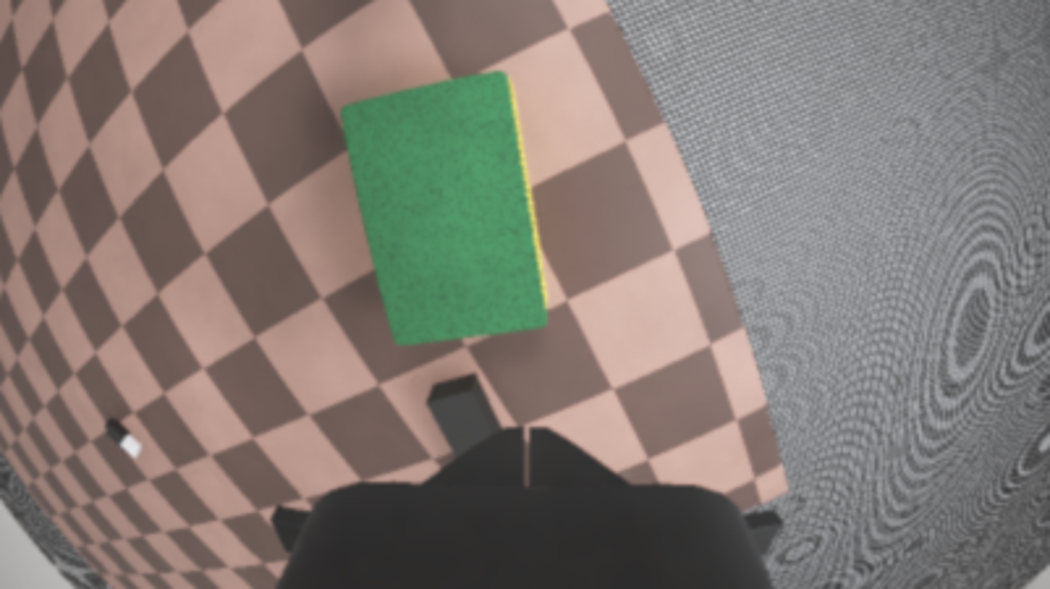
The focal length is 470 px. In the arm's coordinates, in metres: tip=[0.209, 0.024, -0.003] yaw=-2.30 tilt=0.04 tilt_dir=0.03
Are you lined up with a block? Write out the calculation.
Block: at (462, 412)
Going straight down, the gripper lands at: (533, 311)
Offset right in the image ≈ -0.035 m
Offset up in the image ≈ -0.048 m
Image right, in the arm's axes = (cos(yaw), sin(yaw)) = (cos(-2.30), sin(-2.30)) = (-0.666, -0.746)
Image up, in the arm's axes = (-sin(yaw), cos(yaw)) = (0.746, -0.666)
Move = offset right · image right + offset up · image up = -0.035 · (-0.666, -0.746) + (-0.048) · (0.746, -0.666) = (-0.012, 0.058) m
New position = tip + move = (0.209, 0.024) + (-0.012, 0.058) = (0.197, 0.082) m
Length of the move = √((-0.012)² + 0.058²) = 0.059 m
Lined up (within 0.02 m)? 0.059 ≥ 0.02, so no
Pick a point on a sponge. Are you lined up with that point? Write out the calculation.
Sponge: at (449, 208)
Going straight down, the gripper lands at: (533, 311)
Offset right in the image ≈ -0.032 m
Offset up in the image ≈ 0.057 m
Image right, in the arm's axes = (cos(yaw), sin(yaw)) = (cos(-2.30), sin(-2.30)) = (-0.666, -0.746)
Image up, in the arm's axes = (-sin(yaw), cos(yaw)) = (0.746, -0.666)
Move = offset right · image right + offset up · image up = -0.032 · (-0.666, -0.746) + 0.057 · (0.746, -0.666) = (0.064, -0.014) m
New position = tip + move = (0.209, 0.024) + (0.064, -0.014) = (0.273, 0.010) m
Length of the move = √(0.064² + (-0.014)²) = 0.066 m
Lined up (within 0.02 m)? 0.066 ≥ 0.02, so no
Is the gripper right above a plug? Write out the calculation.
Plug: at (121, 435)
Going straight down, the gripper lands at: (533, 311)
Offset right in the image ≈ -0.333 m
Offset up in the image ≈ -0.122 m
Image right, in the arm's axes = (cos(yaw), sin(yaw)) = (cos(-2.30), sin(-2.30)) = (-0.666, -0.746)
Image up, in the arm's axes = (-sin(yaw), cos(yaw)) = (0.746, -0.666)
Move = offset right · image right + offset up · image up = -0.333 · (-0.666, -0.746) + (-0.122) · (0.746, -0.666) = (0.131, 0.330) m
New position = tip + move = (0.209, 0.024) + (0.131, 0.330) = (0.340, 0.354) m
Length of the move = √(0.131² + 0.330²) = 0.355 m
Lined up (within 0.02 m)? 0.355 ≥ 0.02, so no
